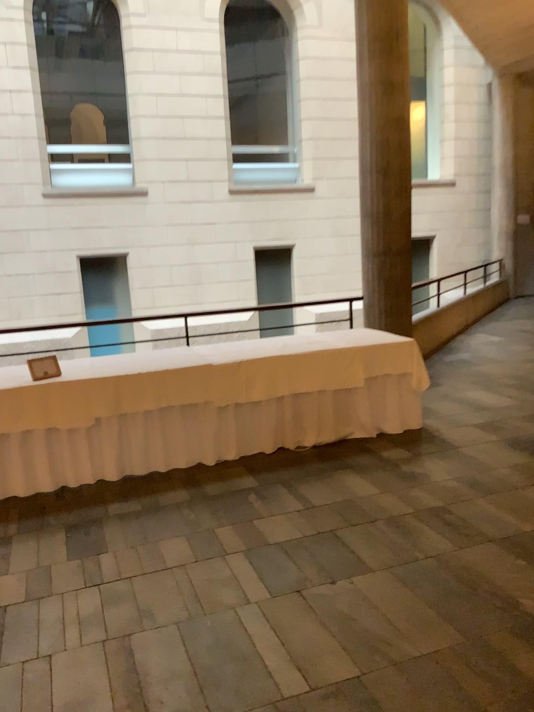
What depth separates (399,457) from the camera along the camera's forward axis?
14.1 ft

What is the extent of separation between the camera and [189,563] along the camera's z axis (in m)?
3.03

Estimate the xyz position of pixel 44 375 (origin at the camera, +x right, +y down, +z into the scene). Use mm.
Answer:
(-1577, 137, 4297)

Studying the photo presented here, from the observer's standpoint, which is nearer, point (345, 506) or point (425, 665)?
point (425, 665)

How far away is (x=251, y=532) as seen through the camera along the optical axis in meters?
3.32

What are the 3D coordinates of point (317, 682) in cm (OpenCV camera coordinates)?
(18, 115, 216)

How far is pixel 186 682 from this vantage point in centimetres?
220

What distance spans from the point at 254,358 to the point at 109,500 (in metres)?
1.40

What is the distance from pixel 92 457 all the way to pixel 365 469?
6.10ft

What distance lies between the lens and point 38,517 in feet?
12.0

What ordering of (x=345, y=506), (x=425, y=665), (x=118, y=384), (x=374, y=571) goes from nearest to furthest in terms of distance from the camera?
(x=425, y=665) < (x=374, y=571) < (x=345, y=506) < (x=118, y=384)

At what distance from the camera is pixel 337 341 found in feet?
15.8

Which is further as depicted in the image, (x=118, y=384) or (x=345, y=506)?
(x=118, y=384)

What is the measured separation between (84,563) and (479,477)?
242 centimetres

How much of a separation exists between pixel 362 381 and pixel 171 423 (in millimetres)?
1507

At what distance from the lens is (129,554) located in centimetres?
315

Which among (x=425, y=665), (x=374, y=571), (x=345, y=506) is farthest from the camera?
(x=345, y=506)

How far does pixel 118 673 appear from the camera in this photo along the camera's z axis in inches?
89.0

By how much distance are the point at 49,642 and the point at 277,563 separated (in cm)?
107

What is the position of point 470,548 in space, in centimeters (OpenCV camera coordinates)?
(100, 95, 300)

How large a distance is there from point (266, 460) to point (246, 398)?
47 centimetres

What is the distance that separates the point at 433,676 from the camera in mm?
2150
